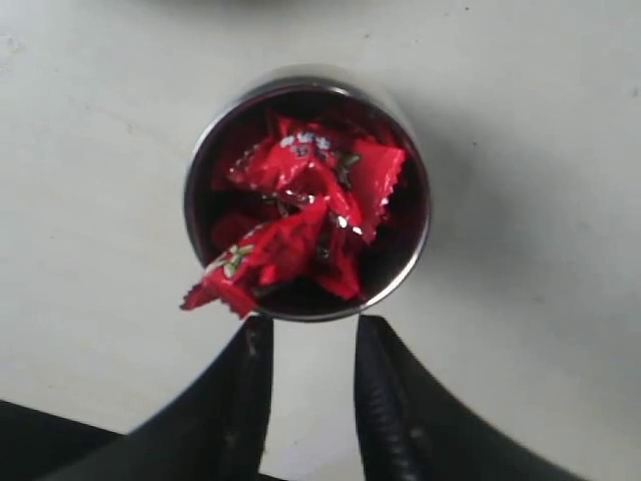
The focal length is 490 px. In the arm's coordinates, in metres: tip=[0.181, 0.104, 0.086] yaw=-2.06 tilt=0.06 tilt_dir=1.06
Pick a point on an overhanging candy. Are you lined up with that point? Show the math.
Overhanging candy: pixel (225, 286)
Where the gripper would land: (319, 320)
Offset right in the image: about -0.022 m
Offset up in the image: about 0.016 m
Image right, in the arm's axes = (cos(yaw), sin(yaw)) = (cos(-2.06), sin(-2.06)) = (-0.470, -0.883)
Image up, in the arm's axes = (-sin(yaw), cos(yaw)) = (0.883, -0.470)
Move = offset right * image right + offset up * image up = -0.022 * (-0.470, -0.883) + 0.016 * (0.883, -0.470) = (0.024, 0.012) m
Target = tip + move = (0.181, 0.104) + (0.024, 0.012) = (0.205, 0.116) m
Distance to move = sqrt(0.024^2 + 0.012^2) = 0.027 m
Lined up (within 0.02 m)? 0.027 >= 0.02, so no
